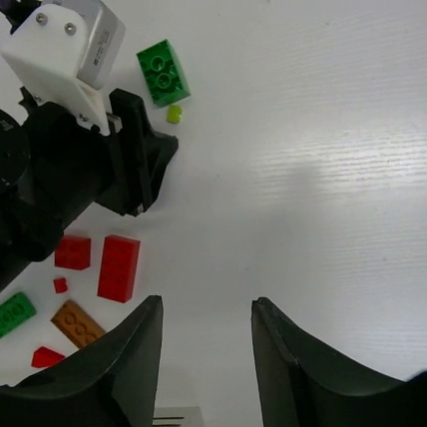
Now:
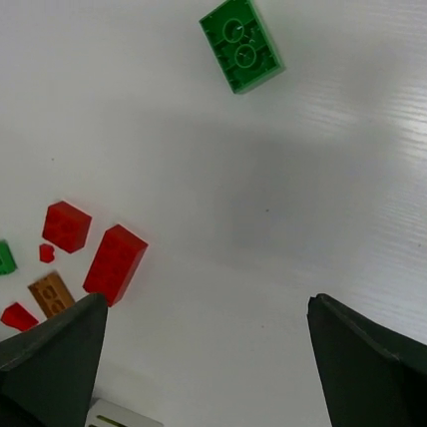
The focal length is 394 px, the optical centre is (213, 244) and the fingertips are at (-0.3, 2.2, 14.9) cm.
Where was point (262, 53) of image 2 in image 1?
[174, 81]
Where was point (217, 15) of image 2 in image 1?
[148, 52]
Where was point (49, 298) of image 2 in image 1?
[70, 324]
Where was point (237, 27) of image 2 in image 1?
[160, 62]
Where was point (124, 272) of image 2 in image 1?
[127, 272]
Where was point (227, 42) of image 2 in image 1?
[153, 70]
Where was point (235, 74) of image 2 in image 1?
[156, 91]
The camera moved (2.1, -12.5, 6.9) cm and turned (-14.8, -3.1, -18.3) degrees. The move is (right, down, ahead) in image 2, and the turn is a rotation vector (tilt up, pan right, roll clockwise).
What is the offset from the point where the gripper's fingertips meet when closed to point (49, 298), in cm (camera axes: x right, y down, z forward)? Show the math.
Match in image 1: (70, 324)
Lens distortion: small
Corrected for the turn = (70, 324) rotated by (14.8, 3.1, 18.3) degrees = (93, 178)
Disparity in y = 178 - 298 = -120 px
Pixels from centre = 178 - 244 = -66 px
Depth = (focal length * move down - pixels from centre * move ahead) / disparity = (394 * (-12.5) - (-66) * 6.9) / (-120) = (-4925 - (-455.4)) / (-120) = -4469.6 / (-120) = 37.2 cm
Right of the camera: about -15.6 cm
Down from the camera: about 5.2 cm
From the fingertips = (right, down, depth) - fingertips = (-15.6, 5.2, 37.2) - (-0.3, 2.2, 14.9) = (-15.3, 3.0, 22.3) cm
Between the fingers? no
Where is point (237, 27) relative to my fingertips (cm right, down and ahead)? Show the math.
Match in image 1: (160, 62)
Lens distortion: small
Corrected for the turn = (160, 62) rotated by (14.8, 3.1, 18.3) degrees = (262, -85)
Disparity in y = -85 - 27 = -112 px
Pixels from centre = -85 - 244 = -329 px
Depth = (focal length * move down - pixels from centre * move ahead) / disparity = (394 * (-12.5) - (-329) * 6.9) / (-112) = (-4925 - (-2270.1)) / (-112) = -2654.9 / (-112) = 23.7 cm
Right of the camera: about 1.5 cm
Down from the camera: about -13.2 cm
From the fingertips = (right, down, depth) - fingertips = (1.5, -13.2, 23.7) - (-0.3, 2.2, 14.9) = (1.8, -15.4, 8.8) cm
Between the fingers? no
